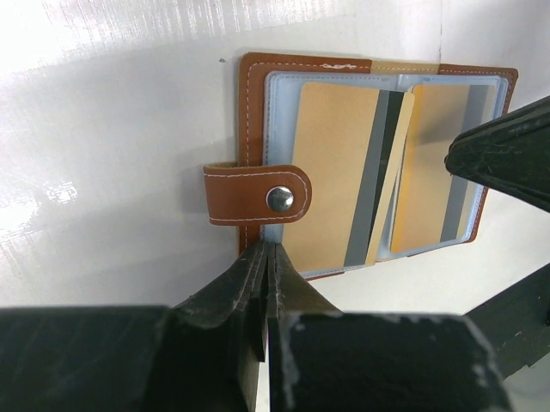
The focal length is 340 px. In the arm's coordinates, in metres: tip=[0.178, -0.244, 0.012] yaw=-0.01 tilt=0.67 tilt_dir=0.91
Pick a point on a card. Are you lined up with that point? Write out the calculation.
Card: pixel (350, 128)
Going straight down, the gripper lands at: (260, 242)
Offset right in the picture ≈ 0.037 m
Offset up in the picture ≈ 0.050 m
Picture right, in the arm's axes = (cos(yaw), sin(yaw)) = (cos(-0.01), sin(-0.01)) = (1.000, -0.010)
Picture up, in the arm's axes = (-sin(yaw), cos(yaw)) = (0.010, 1.000)
Move = offset right · picture right + offset up · picture up = 0.037 · (1.000, -0.010) + 0.050 · (0.010, 1.000) = (0.037, 0.050) m
Goal = tip + move = (0.178, -0.244) + (0.037, 0.050) = (0.215, -0.194) m
Length of the move = √(0.037² + 0.050²) = 0.062 m
Lined up (within 0.02 m)? 0.062 ≥ 0.02, so no
